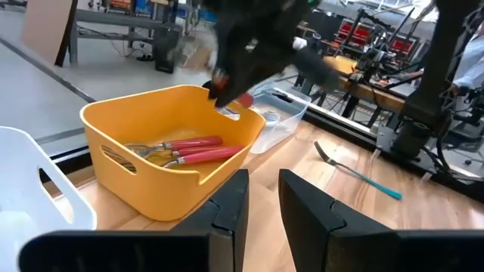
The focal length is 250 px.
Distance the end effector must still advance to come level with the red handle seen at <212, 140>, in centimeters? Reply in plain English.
In the gripper's forward direction, the gap from the tips to the red handle seen at <212, 140> measures 25.7 centimeters.

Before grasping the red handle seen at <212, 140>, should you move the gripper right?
no

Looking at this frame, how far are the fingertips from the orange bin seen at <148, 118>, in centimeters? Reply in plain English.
From the fingertips, the distance to the orange bin seen at <148, 118> comes to 26.3 centimeters.

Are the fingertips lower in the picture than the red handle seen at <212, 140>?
Yes.

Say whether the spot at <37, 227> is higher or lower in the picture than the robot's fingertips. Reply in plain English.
The spot at <37, 227> is lower in the picture.

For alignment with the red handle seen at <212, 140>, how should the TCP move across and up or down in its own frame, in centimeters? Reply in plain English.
The sideways and vertical offset from the gripper's axis to the red handle seen at <212, 140> is 5.8 centimeters left and 7.7 centimeters down.

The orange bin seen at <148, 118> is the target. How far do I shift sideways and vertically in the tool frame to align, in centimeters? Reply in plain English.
To line the gripper up with the orange bin seen at <148, 118> in its own frame, it should move 13.9 centimeters left and 3.2 centimeters down.

